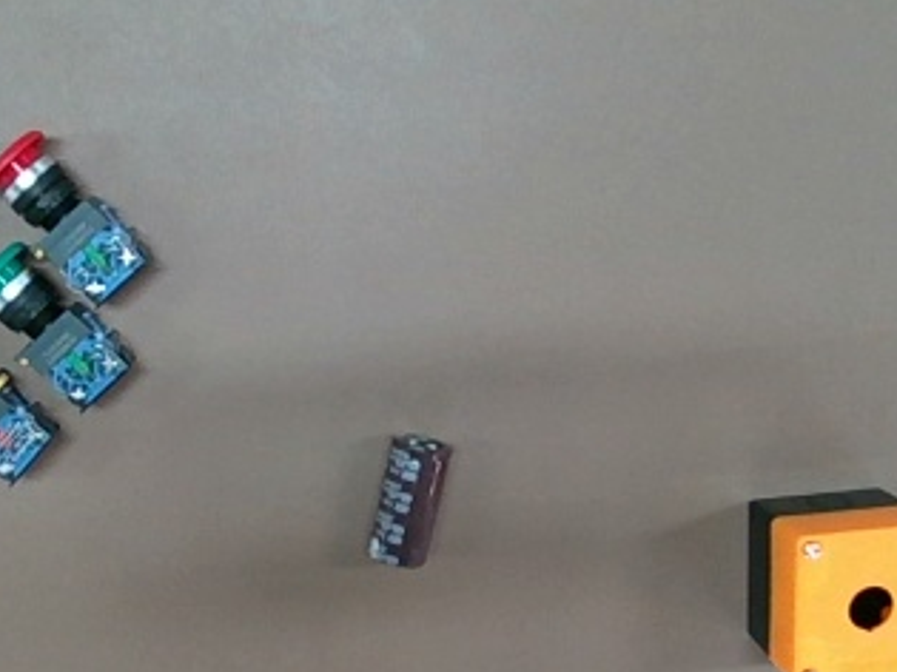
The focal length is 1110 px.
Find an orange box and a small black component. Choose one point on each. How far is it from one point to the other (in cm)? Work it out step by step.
Orange box: pixel (858, 593), depth ≈ 52.4 cm
Small black component: pixel (408, 505), depth ≈ 53.7 cm
Difference across the image ≈ 21.8 cm
Depth difference = 53.7 - 52.4 = 1.3 cm
Distance = √(difference across the image² + depth difference²) = √(21.8² + 1.3²) = 21.8 cm
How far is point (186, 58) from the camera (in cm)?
50.2
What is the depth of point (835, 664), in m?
0.524
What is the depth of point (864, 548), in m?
0.508
